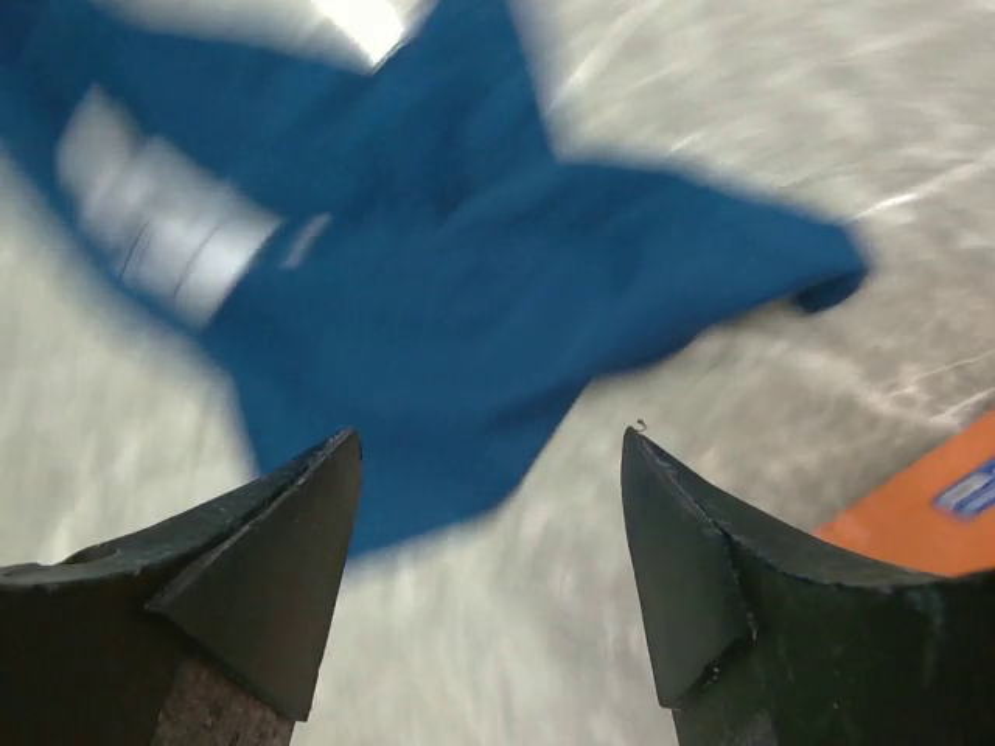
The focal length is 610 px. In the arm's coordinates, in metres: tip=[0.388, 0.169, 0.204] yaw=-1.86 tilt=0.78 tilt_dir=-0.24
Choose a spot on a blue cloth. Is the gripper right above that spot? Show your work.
Blue cloth: pixel (482, 275)
Where the gripper would land: (519, 370)
Gap right in the image ≈ -0.020 m
Gap up in the image ≈ 0.052 m
Image right, in the arm's axes = (cos(yaw), sin(yaw)) = (cos(-1.86), sin(-1.86)) = (-0.285, -0.958)
Image up, in the arm's axes = (-sin(yaw), cos(yaw)) = (0.958, -0.285)
Move = gap right × image right + gap up × image up = -0.020 × (-0.285, -0.958) + 0.052 × (0.958, -0.285) = (0.056, 0.004) m
New position = tip + move = (0.388, 0.169) + (0.056, 0.004) = (0.444, 0.173) m
Distance to move = √(0.056² + 0.004²) = 0.056 m
Lined up (within 0.02 m)? 0.056 ≥ 0.02, so no
